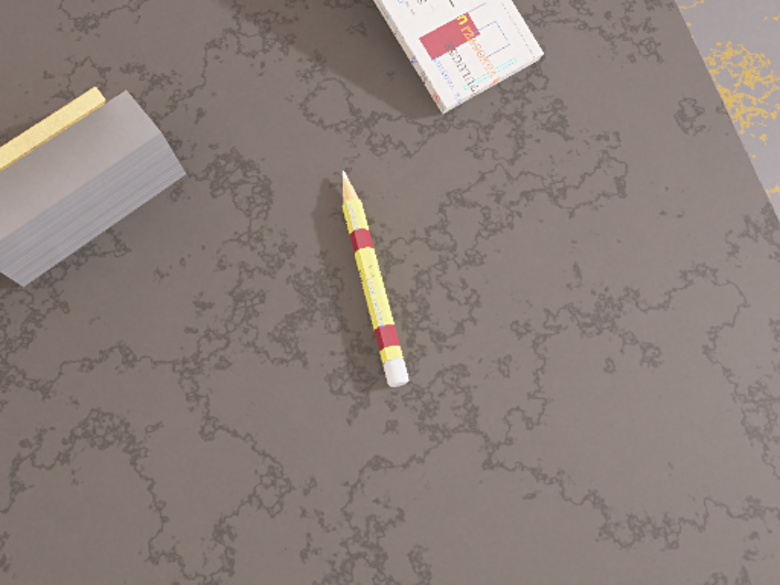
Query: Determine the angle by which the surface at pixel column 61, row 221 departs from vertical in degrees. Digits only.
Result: 0
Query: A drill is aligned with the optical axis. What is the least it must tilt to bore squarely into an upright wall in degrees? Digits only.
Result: 71
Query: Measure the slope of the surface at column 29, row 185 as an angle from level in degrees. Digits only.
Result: 0
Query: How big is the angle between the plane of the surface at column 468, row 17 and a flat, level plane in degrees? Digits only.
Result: 17
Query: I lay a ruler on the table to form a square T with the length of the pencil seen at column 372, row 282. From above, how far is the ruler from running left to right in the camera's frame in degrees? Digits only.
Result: 12
